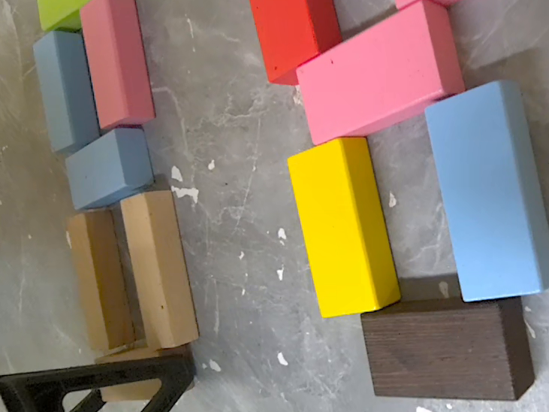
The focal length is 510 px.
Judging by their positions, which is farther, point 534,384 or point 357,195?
point 357,195

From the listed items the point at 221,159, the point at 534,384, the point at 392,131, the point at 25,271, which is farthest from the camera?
the point at 25,271

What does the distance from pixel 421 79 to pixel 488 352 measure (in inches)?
3.29

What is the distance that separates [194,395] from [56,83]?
0.183 m

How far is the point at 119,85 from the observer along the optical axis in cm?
29.7

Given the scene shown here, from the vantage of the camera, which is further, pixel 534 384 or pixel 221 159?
pixel 221 159

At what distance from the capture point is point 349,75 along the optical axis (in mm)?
179

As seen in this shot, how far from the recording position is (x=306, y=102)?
19.5 cm

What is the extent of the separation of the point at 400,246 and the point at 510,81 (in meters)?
0.073

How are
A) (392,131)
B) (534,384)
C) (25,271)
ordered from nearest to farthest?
1. (534,384)
2. (392,131)
3. (25,271)

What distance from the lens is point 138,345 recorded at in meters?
0.345

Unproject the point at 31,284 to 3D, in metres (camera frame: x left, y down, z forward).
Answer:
(0.161, 0.053, 0.443)

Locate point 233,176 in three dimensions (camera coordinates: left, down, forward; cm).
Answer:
(1.6, -1.3, 26.0)

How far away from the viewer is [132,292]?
1.124ft

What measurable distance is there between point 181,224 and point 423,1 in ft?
0.601

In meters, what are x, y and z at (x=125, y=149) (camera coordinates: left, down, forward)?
(0.071, -0.028, 0.306)

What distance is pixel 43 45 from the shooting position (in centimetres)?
35.2

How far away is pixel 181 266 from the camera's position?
29.7 centimetres

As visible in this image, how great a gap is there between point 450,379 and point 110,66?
228 millimetres

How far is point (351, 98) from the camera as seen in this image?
179 mm

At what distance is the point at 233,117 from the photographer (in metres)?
0.255

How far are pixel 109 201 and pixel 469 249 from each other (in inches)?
9.16
